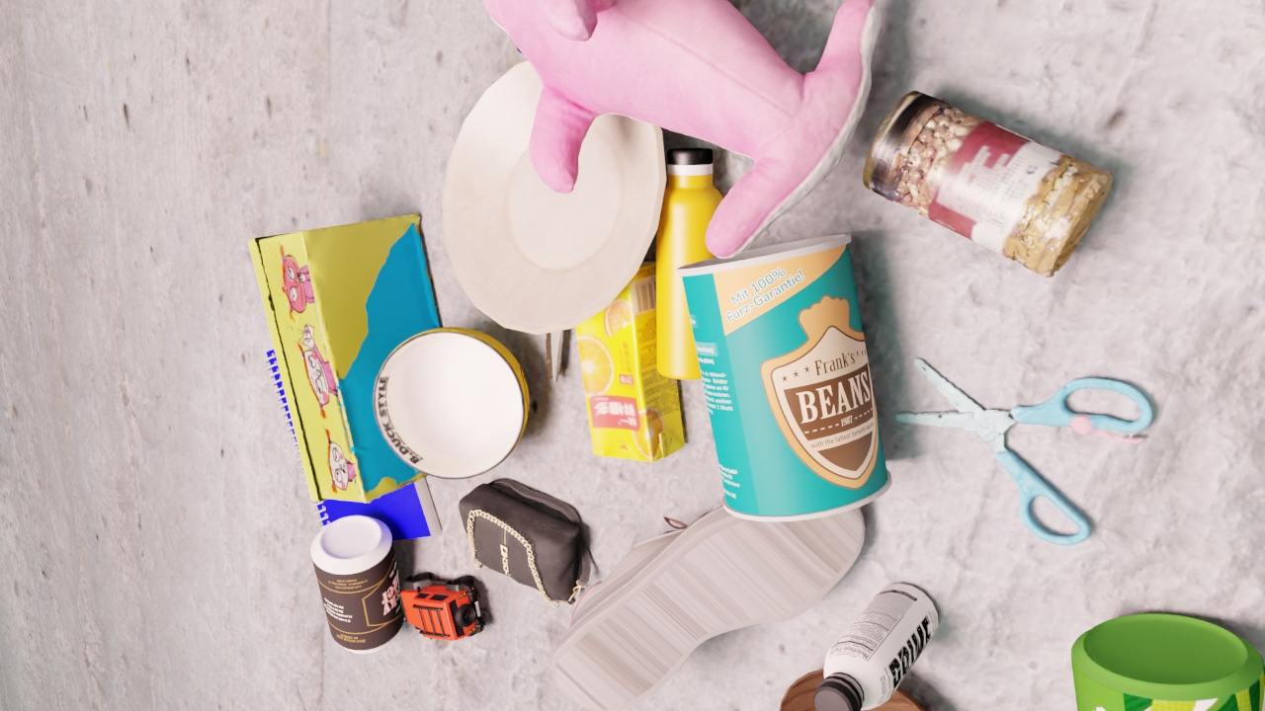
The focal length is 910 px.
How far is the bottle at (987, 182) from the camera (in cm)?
45.8
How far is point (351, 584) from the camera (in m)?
0.82
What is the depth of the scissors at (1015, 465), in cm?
50.6
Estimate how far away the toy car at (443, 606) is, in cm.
82.9
